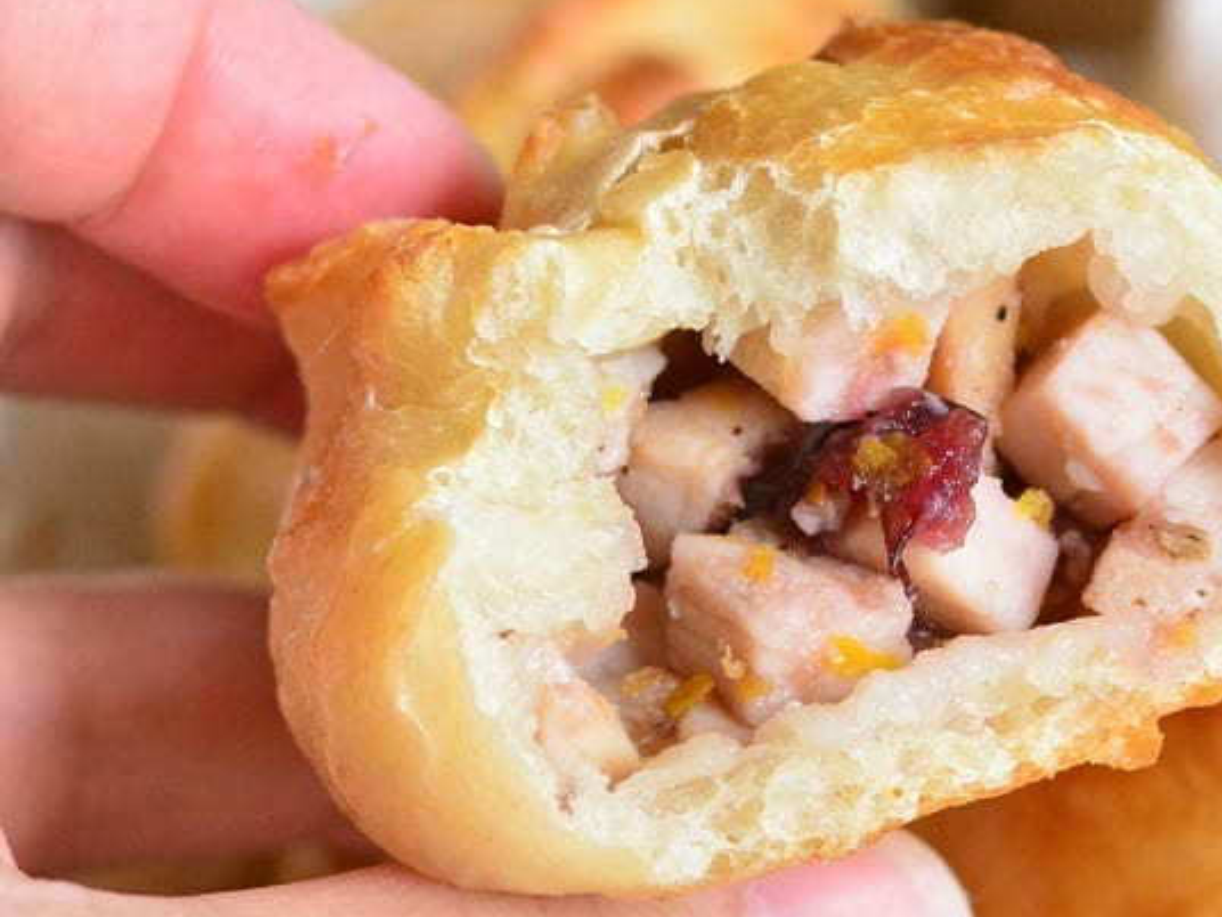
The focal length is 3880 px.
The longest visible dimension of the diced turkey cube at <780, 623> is 1.5cm.
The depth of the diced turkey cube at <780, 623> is 23.6cm.
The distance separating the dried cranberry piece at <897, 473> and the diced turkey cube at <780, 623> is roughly 1.2cm.
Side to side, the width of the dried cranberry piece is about 1.0cm.
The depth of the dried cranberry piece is 23.8cm.
